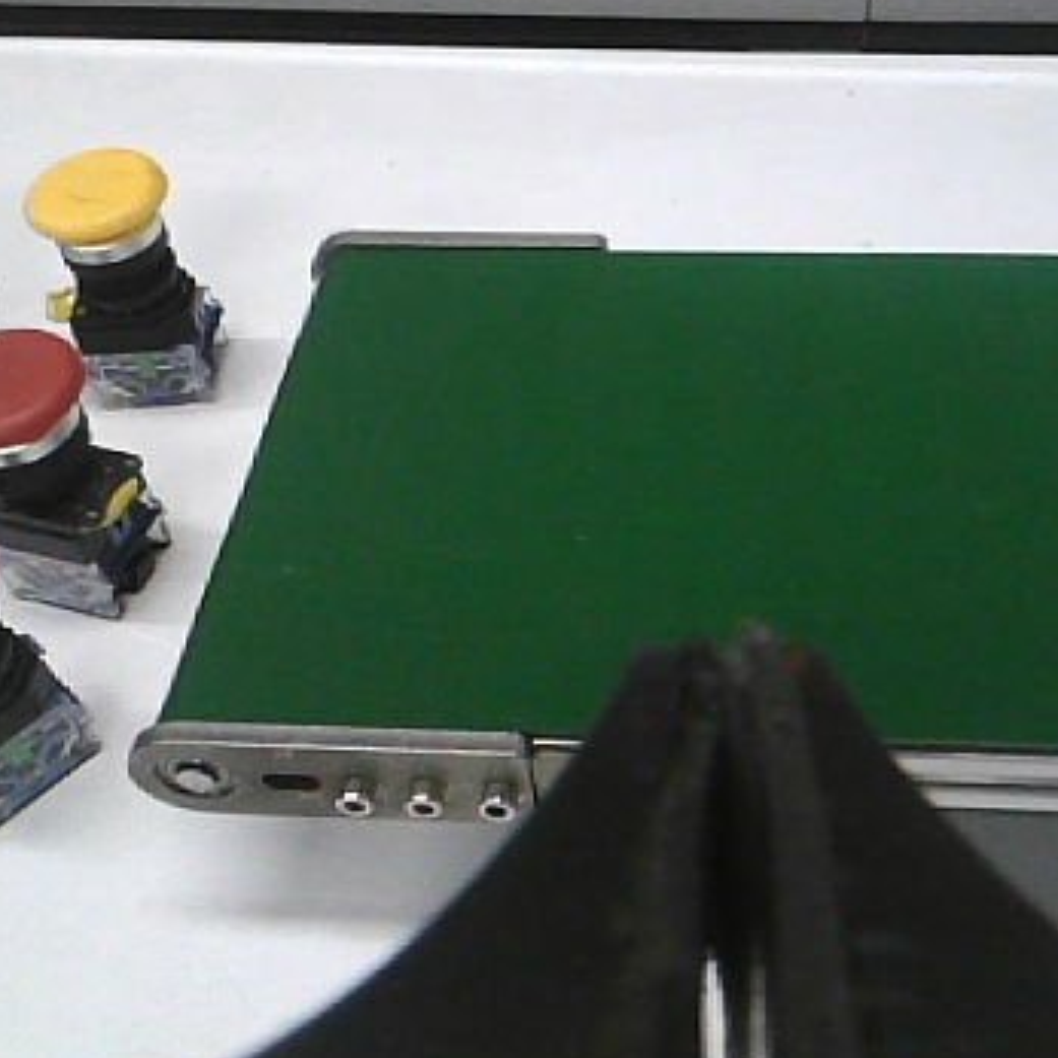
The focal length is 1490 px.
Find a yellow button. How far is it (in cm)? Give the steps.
Location: (96, 199)
Opposite edges: (28, 198), (163, 198)
Size in the image = 163 - 28 = 135 px
True size ≈ 3.6 cm
Distance = focal length * true size / size in the image = 1490 * 3.6 / 135 = 39.7 cm
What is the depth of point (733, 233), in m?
0.512
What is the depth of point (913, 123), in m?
0.554
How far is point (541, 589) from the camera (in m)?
0.324
